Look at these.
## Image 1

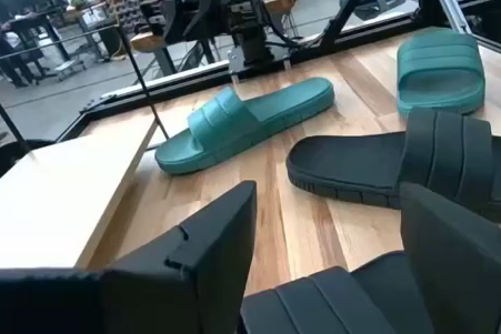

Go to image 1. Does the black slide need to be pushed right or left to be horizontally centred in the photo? left
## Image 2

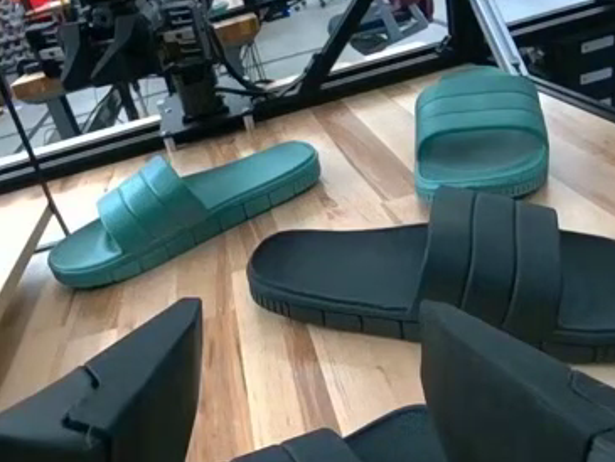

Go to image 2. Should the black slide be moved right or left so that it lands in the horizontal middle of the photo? left
